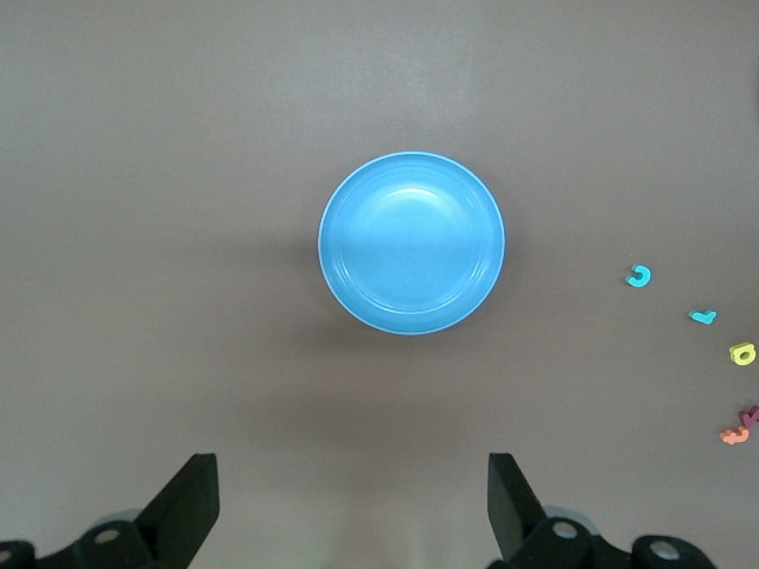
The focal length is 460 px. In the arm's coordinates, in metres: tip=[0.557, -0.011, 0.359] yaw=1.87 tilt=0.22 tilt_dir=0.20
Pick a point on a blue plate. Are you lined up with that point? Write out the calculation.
Blue plate: pixel (412, 236)
Going straight down, the gripper lands at: (380, 246)
Error right in the picture ≈ 0.035 m
Error up in the picture ≈ 0.011 m
Picture right, in the arm's axes = (cos(yaw), sin(yaw)) = (cos(1.87), sin(1.87)) = (-0.295, 0.956)
Picture up, in the arm's axes = (-sin(yaw), cos(yaw)) = (-0.956, -0.295)
Move = error right * picture right + error up * picture up = 0.035 * (-0.295, 0.956) + 0.011 * (-0.956, -0.295) = (-0.021, 0.030) m
Goal = tip + move = (0.557, -0.011) + (-0.021, 0.030) = (0.536, 0.019) m
Distance to move = sqrt((-0.021)^2 + 0.030^2) = 0.037 m
Lined up (within 0.02 m)? 0.037 >= 0.02, so no
